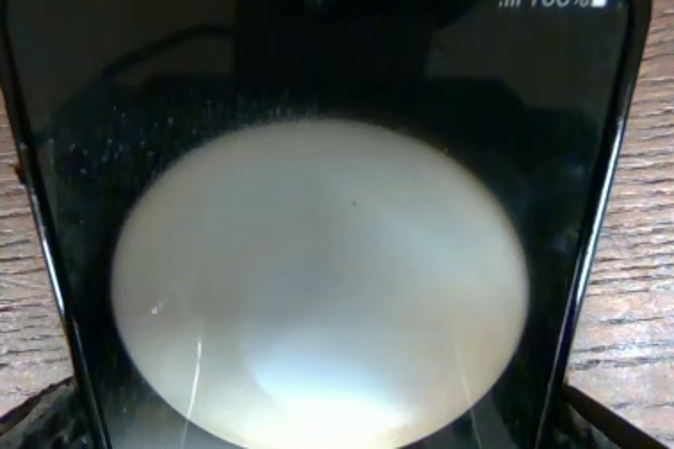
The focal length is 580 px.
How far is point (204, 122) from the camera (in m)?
0.07
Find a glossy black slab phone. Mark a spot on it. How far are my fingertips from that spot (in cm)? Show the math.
Where the fingertips would meet: at (324, 413), depth ≈ 9.5 cm
Glossy black slab phone: at (180, 36), depth ≈ 6.5 cm
Forward = object depth - fingertip depth = 6.5 - 9.5 = -3.0 cm
Right of the fingertips ≈ -1.6 cm
Down from the fingertips ≈ -5.3 cm
Distance = √(forward² + right² + down²) = √((-3.0)² + (-1.6)² + (-5.3)²) = 6.3 cm
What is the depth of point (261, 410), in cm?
8.4
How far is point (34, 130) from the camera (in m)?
0.07
